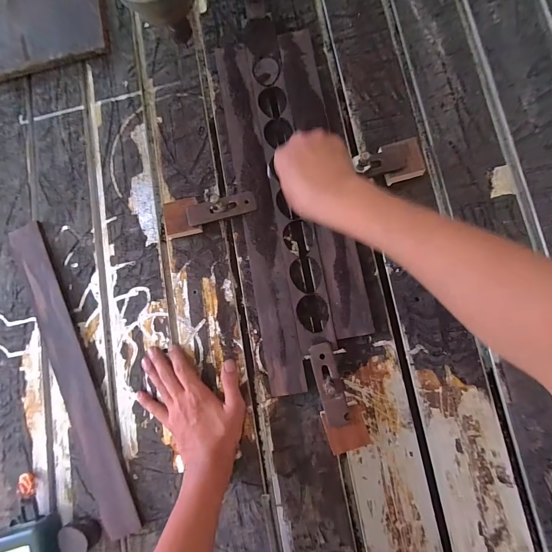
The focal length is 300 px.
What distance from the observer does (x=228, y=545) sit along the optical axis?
384mm

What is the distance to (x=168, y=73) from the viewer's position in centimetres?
48.8

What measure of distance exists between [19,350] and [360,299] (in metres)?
0.508

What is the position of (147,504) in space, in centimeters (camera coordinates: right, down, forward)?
(-17.1, 30.3, 40.2)

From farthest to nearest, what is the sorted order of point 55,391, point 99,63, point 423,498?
point 99,63 > point 55,391 > point 423,498

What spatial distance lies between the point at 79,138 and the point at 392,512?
700 millimetres

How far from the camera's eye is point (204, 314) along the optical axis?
1.412 ft

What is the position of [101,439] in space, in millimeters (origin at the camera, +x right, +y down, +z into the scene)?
(-238, 222, 413)

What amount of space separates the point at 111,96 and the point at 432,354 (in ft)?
2.037

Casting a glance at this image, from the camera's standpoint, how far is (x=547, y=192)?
1.302 feet

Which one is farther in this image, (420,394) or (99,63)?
(99,63)

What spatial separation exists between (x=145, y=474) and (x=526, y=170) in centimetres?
65.6

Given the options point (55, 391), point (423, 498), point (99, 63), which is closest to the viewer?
point (423, 498)

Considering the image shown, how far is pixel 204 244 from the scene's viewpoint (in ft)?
1.448

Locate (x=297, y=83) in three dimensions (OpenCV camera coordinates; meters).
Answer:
(0.032, -0.284, 0.447)

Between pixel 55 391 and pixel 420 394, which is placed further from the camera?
pixel 55 391

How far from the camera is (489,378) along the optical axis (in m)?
0.382

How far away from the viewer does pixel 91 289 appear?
453 millimetres

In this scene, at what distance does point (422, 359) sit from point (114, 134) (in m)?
0.565

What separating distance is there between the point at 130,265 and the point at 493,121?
0.561m

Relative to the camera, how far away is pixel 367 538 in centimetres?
37.0

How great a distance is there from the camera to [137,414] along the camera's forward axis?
0.422 m

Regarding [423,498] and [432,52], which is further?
[432,52]
